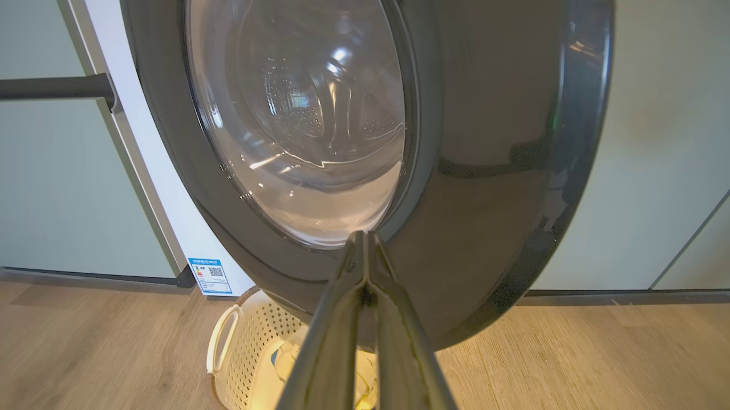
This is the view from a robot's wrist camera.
Which is farther from the spot the photo was taken from, the point at column 237, row 382 or the point at column 540, row 355?
=> The point at column 540, row 355.
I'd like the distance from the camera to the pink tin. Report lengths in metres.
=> No pink tin in this image.
Give the pixel coordinates of the basket.
=> column 244, row 353
Under 1 m from the camera, the point at column 657, row 373? (yes/no)
=> Yes.
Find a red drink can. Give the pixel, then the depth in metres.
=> Not in view.
